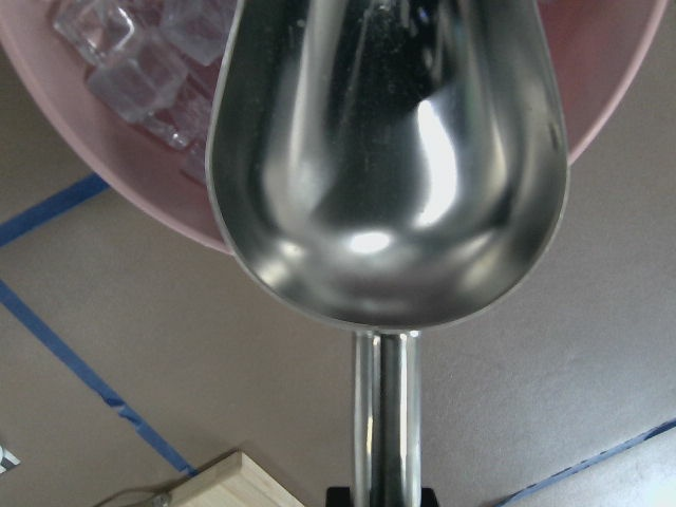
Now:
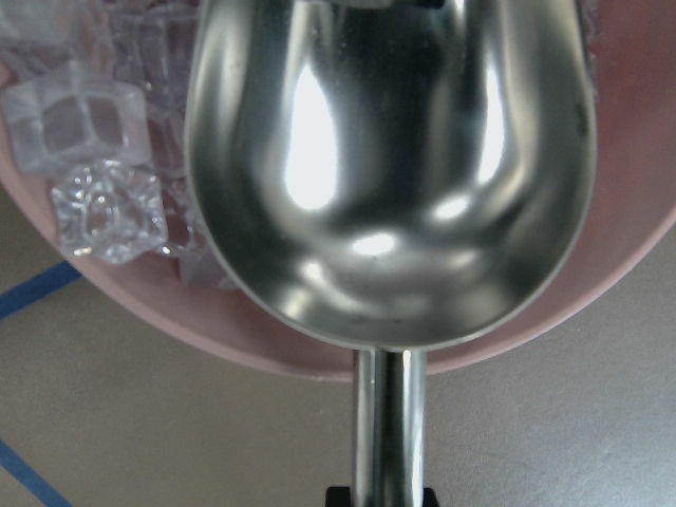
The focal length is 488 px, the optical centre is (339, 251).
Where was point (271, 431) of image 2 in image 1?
[277, 327]
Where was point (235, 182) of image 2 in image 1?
moved
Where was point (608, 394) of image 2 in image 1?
[576, 305]
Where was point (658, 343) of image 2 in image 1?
[623, 260]
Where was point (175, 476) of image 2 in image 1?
[195, 364]
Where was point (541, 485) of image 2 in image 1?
[513, 384]
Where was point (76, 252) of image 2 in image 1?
moved
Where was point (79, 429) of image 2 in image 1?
[113, 320]
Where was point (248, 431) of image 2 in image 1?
[257, 326]
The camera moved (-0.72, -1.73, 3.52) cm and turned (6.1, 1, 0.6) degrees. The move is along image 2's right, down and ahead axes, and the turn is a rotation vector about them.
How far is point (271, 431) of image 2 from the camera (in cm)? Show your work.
In image 1: (277, 327)
Lens distortion: small
Without the rotation = (277, 327) rotated by (-6.1, -1, -0.6) degrees = (268, 382)
Disparity in y = 382 - 431 = -49 px
Pixels from centre = 382 - 251 = 131 px
Depth = (focal length * move down - pixels from centre * move ahead) / disparity = (488 * (-1.73) - 131 * 3.52) / (-49) = (-844.24 - 461.12) / (-49) = -1305.36 / (-49) = 26.6 cm
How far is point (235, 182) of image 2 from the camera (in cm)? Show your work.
In image 1: it moved, so can't triangulate
Depth ≈ 12.2 cm
